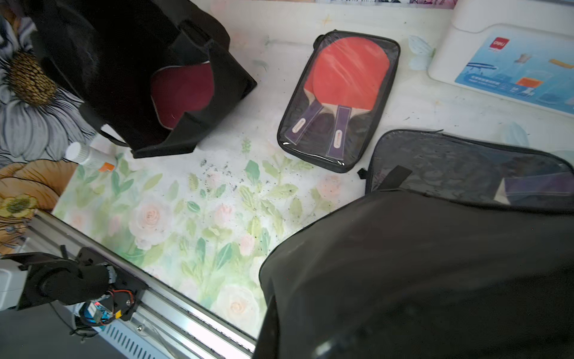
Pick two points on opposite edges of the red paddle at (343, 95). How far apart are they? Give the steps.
Physical size ≈ 12.7 cm
Edge pixels: (313, 84), (373, 107)
Size in pixels = √((373 - 313)² + (107 - 84)²) = 64 px
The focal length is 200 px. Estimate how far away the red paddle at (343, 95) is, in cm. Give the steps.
Depth = focal length · physical size / size in pixels = 200 · 12.7 / 64 = 39.7 cm
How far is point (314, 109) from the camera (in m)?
0.401
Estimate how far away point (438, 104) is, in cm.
38.4
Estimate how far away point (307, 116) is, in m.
0.400
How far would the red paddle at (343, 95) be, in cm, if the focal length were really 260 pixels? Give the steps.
Depth = focal length · physical size / size in pixels = 260 · 12.7 / 64 = 51.6 cm
